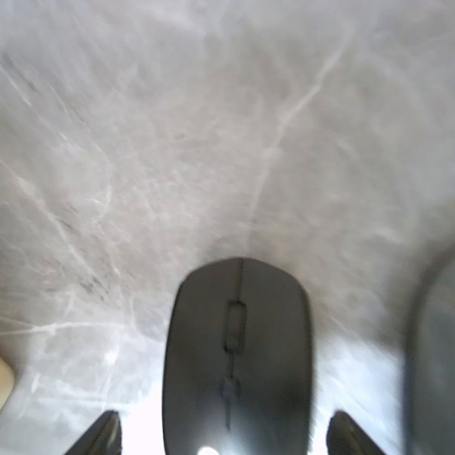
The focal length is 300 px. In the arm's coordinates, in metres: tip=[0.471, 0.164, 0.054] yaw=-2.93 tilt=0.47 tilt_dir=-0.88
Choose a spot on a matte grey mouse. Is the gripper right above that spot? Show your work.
Matte grey mouse: pixel (236, 383)
Going straight down, the gripper lands at: (232, 407)
Gap right in the picture ~ 0.001 m
Gap up in the picture ~ 0.008 m
Picture right, in the arm's axes = (cos(yaw), sin(yaw)) = (cos(-2.93), sin(-2.93)) = (-0.978, -0.210)
Picture up, in the arm's axes = (-sin(yaw), cos(yaw)) = (0.210, -0.978)
Move = gap right * picture right + gap up * picture up = 0.001 * (-0.978, -0.210) + 0.008 * (0.210, -0.978) = (0.001, -0.008) m
New position = tip + move = (0.471, 0.164) + (0.001, -0.008) = (0.472, 0.156) m
Distance to move = sqrt(0.001**2 + (-0.008)**2) = 0.008 m
Lined up (within 0.02 m)? 0.008 < 0.02, so yes
